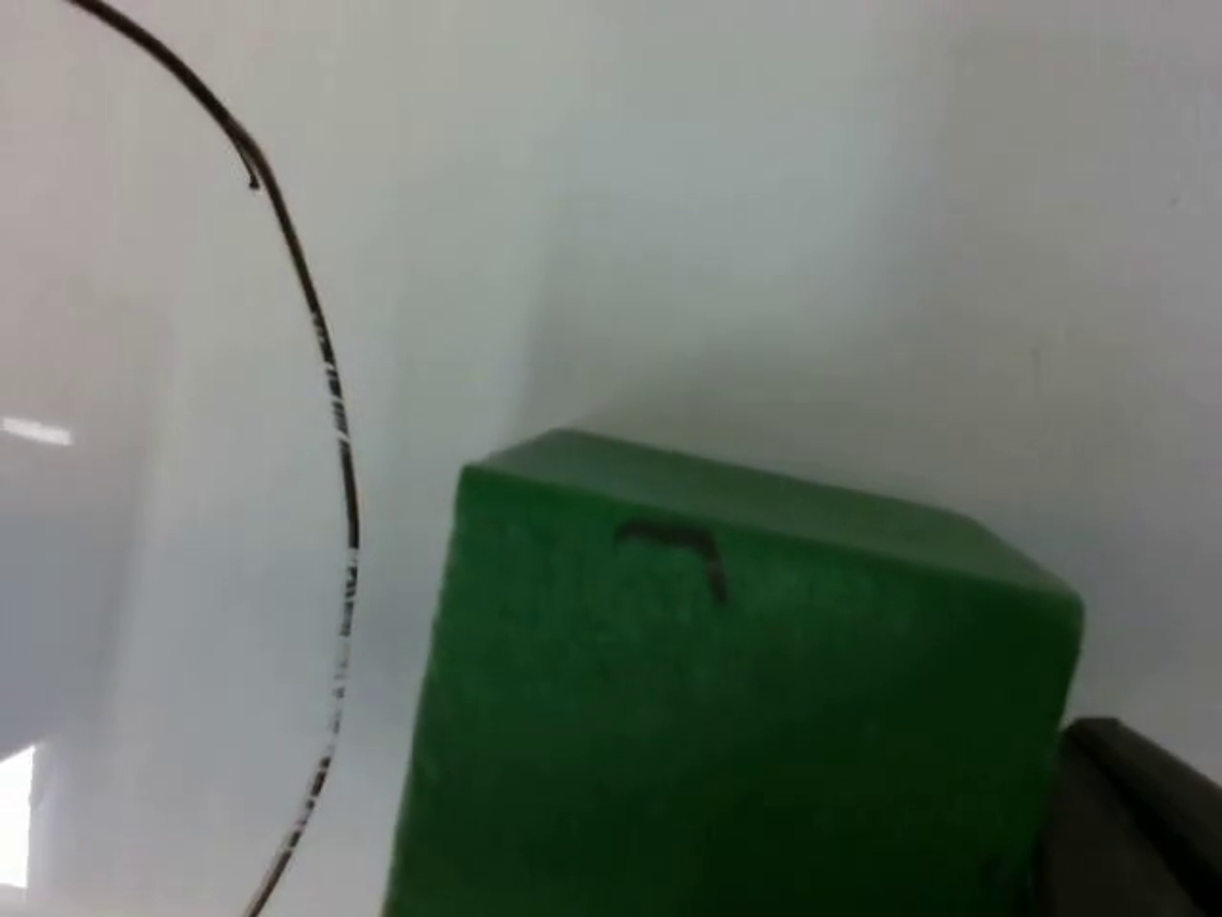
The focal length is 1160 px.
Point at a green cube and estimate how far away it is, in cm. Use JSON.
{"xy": [726, 709], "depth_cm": 9.4}
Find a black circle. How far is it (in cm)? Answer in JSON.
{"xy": [327, 440], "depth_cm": 14.9}
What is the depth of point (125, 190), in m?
0.149
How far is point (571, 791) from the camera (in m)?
0.095
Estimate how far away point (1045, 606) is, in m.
0.091
